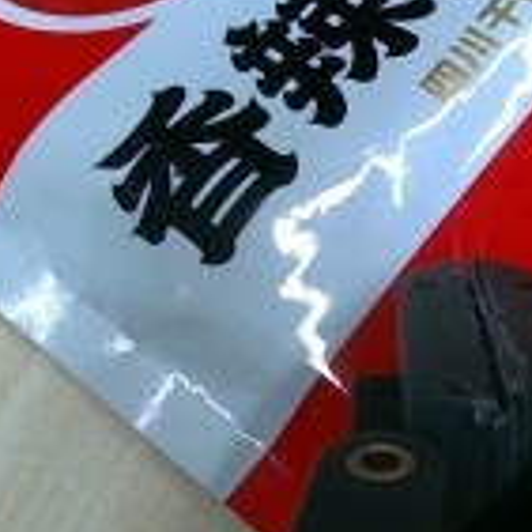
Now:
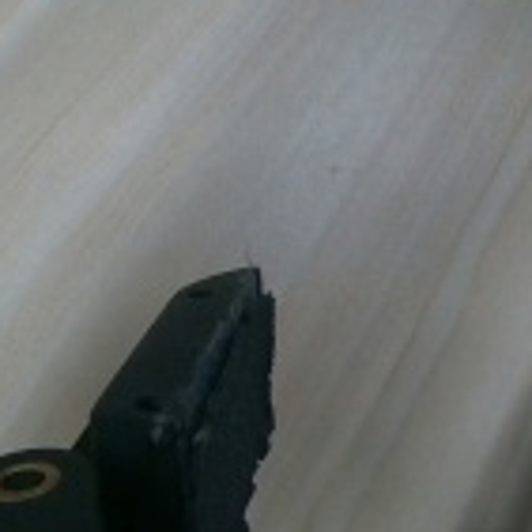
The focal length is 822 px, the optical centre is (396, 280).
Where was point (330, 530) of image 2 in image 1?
out of view
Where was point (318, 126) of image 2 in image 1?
out of view
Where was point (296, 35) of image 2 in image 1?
out of view
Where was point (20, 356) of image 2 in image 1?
out of view
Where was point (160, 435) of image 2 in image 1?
on the gripper
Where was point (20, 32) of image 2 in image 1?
out of view
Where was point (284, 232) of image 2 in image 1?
out of view
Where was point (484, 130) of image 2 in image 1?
out of view
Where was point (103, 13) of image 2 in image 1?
out of view
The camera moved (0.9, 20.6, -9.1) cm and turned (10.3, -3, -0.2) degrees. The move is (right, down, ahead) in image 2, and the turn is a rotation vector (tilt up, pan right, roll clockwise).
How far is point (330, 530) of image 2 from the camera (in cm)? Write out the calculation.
Same point in image 1: out of view, so can't triangulate
Depth by eye ≈ 12.9 cm
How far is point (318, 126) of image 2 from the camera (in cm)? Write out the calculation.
Same point in image 1: out of view, so can't triangulate
Depth by eye ≈ 15.6 cm
